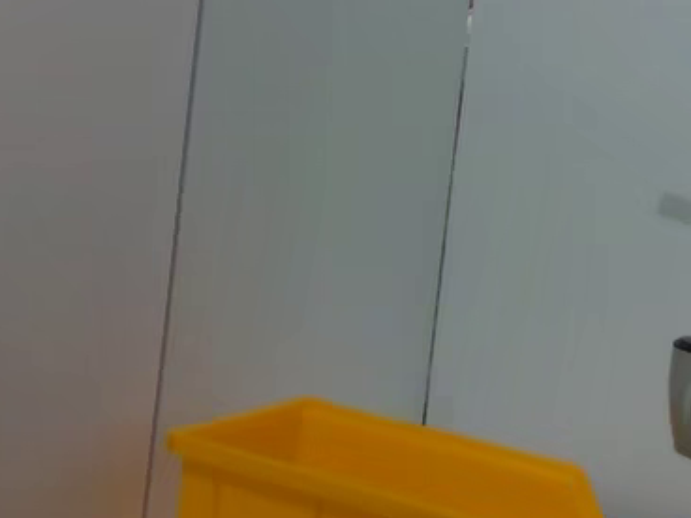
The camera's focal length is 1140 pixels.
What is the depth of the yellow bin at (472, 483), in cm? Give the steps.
Actual span ≈ 22.3 cm
Edges: (179, 502), (594, 502)
Apparent span = 594 − 179 = 415 px
Distance from the camera = focal length × actual span / apparent span = 1140 × 22.3 / 415 = 61.3 cm
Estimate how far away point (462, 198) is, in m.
1.054
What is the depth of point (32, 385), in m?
0.593
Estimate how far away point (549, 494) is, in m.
0.631
